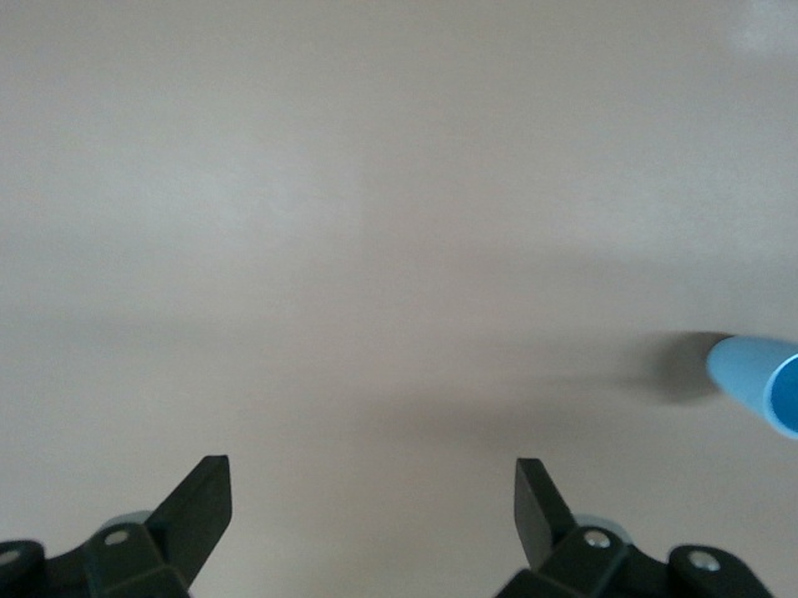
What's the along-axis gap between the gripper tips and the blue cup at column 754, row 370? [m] 0.255 m
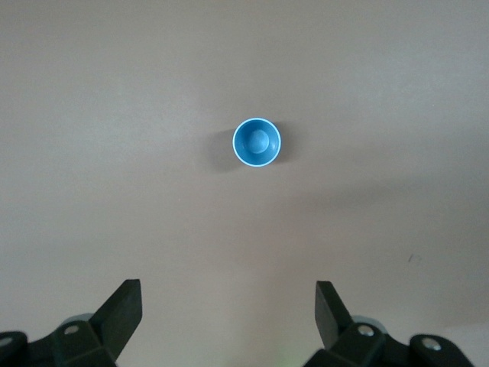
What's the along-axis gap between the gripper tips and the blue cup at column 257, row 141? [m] 0.411 m
